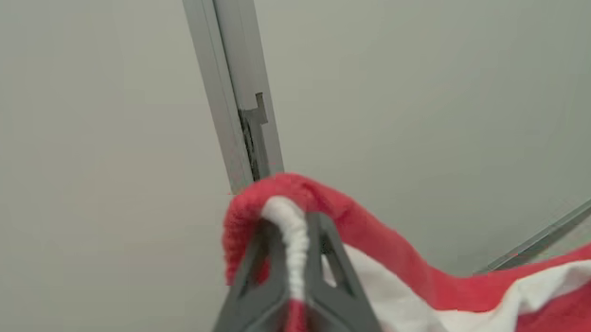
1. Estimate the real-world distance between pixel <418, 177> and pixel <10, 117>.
501 millimetres.
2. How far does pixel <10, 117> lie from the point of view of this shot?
378 millimetres.
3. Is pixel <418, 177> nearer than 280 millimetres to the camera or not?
No.
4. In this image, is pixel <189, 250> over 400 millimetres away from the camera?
Yes.
